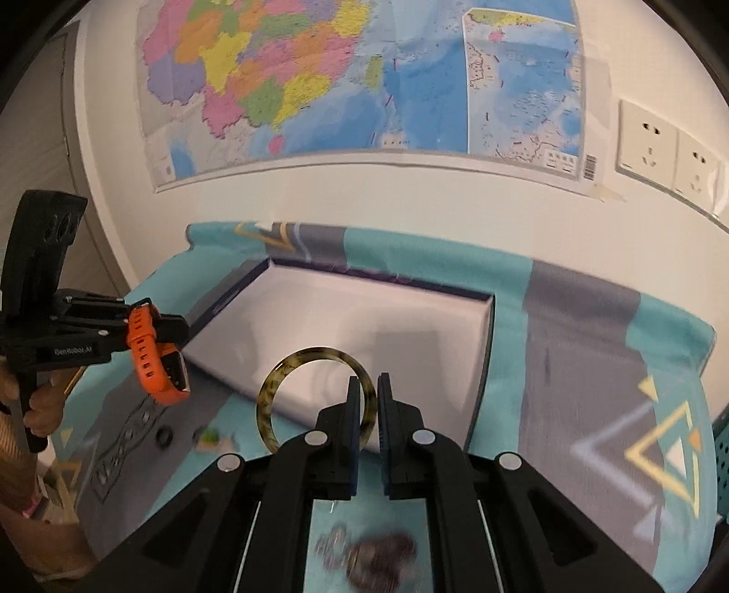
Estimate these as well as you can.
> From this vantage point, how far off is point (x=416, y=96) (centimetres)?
23.9
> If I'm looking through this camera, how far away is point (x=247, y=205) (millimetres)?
454
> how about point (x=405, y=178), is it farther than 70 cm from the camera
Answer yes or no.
no
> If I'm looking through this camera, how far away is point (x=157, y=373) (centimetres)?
12.2
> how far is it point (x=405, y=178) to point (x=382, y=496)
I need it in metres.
0.333
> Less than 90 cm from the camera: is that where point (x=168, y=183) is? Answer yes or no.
yes
